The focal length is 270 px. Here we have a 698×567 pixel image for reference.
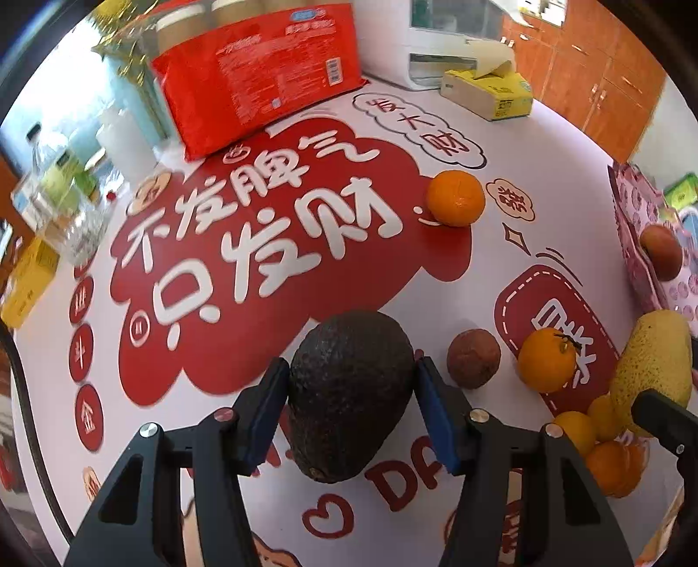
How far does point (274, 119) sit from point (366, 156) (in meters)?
0.144

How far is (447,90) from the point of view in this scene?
299mm

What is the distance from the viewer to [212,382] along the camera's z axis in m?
0.149

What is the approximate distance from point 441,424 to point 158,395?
178mm

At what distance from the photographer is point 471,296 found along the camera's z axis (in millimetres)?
166

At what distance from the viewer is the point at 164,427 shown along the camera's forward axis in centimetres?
13.4

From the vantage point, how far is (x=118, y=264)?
0.659ft

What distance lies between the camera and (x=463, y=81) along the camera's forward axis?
10.39 inches

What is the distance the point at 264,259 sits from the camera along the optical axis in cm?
18.8

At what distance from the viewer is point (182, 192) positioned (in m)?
0.237

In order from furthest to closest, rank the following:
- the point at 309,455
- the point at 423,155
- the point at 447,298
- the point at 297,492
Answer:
the point at 423,155, the point at 447,298, the point at 297,492, the point at 309,455

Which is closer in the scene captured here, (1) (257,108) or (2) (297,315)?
(2) (297,315)

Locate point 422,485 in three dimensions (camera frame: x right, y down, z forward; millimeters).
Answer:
(41, 104, 117)

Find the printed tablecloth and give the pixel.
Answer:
(126, 434)

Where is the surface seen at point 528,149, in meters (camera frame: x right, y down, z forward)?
(0.235, -0.190, 0.251)

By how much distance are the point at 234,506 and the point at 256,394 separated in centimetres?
4.8

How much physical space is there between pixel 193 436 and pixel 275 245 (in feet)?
0.494

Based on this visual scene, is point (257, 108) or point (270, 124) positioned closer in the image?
point (257, 108)
